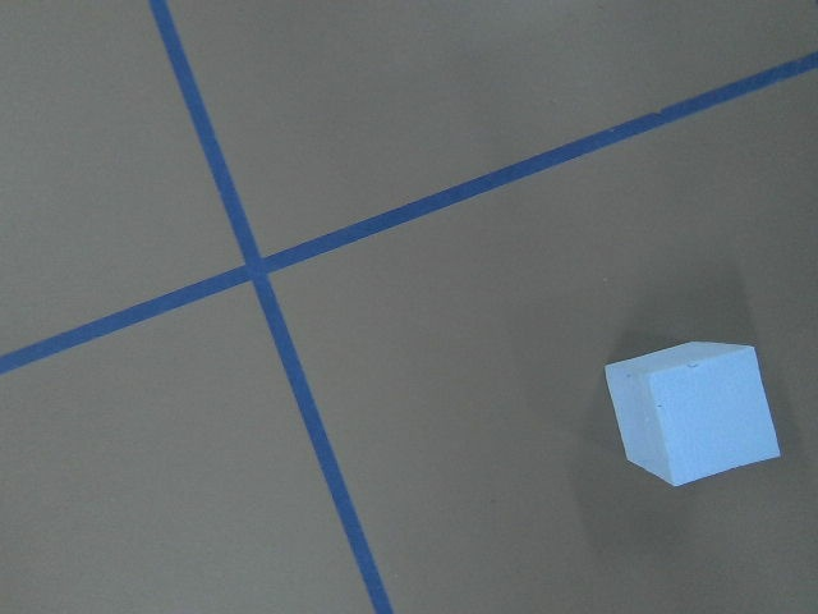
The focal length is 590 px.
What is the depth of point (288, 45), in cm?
36.5
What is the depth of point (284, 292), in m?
0.362
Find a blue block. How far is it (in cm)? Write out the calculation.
Pixel: (692, 408)
Edge pixels: (620, 431), (764, 391)
Span in the image = sqrt((764 - 620)^2 + (431 - 391)^2) = 149 px
Actual span: about 8.3 cm
Depth = focal length * actual span / span in the image = 590 * 8.3 / 149 = 32.9 cm
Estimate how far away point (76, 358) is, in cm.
35.4
